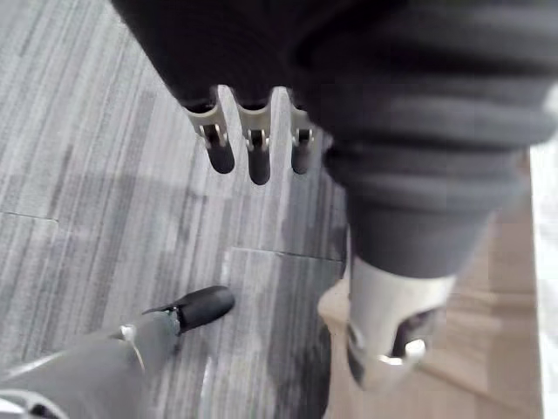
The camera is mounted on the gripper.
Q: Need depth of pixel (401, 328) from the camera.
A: Looks like 7.3 cm.
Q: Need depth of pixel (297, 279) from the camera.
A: Looks like 65.5 cm.
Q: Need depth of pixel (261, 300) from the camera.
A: Looks like 61.5 cm.
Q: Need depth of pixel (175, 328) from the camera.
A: Looks like 51.4 cm.
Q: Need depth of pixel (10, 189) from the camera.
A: Looks like 49.2 cm.
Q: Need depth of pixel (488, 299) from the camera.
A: Looks like 24.1 cm.
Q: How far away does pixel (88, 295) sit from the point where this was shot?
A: About 50.6 cm.
